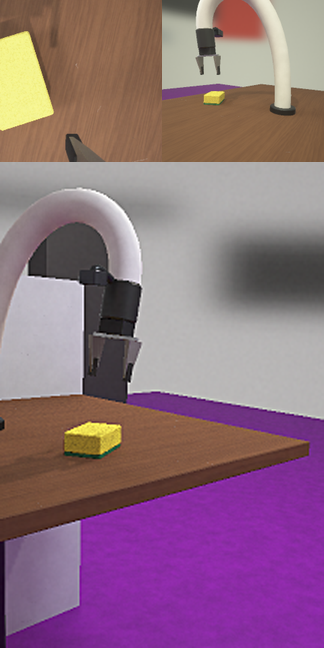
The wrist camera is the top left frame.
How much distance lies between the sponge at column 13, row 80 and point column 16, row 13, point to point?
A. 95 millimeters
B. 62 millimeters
A
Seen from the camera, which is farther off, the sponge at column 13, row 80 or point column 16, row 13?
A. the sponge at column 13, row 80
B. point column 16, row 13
B
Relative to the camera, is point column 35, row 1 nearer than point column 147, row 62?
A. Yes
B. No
A
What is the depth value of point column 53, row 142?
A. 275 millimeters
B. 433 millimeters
A
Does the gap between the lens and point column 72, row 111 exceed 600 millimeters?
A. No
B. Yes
A
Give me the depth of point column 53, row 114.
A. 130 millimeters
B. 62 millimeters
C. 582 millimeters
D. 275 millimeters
D
